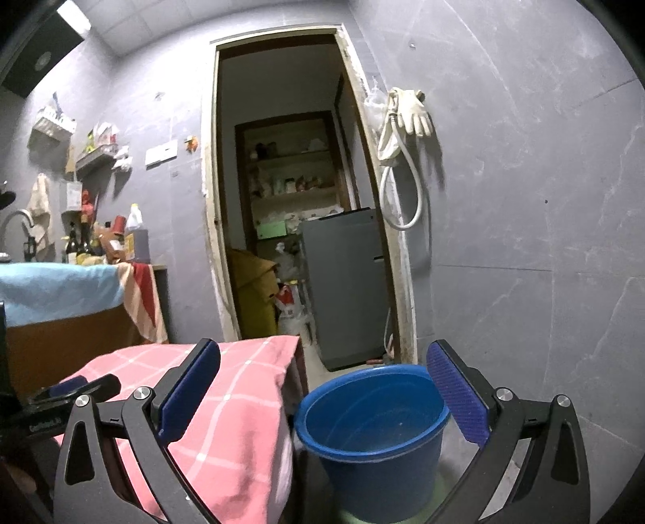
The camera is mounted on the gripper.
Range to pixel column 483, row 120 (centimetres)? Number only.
44.3

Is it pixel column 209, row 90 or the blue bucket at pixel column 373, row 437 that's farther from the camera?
pixel column 209, row 90

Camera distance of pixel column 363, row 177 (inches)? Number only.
68.7

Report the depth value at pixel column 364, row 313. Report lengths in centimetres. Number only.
132.2

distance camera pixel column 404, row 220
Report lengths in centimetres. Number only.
92.3

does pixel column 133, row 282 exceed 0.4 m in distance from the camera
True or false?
true

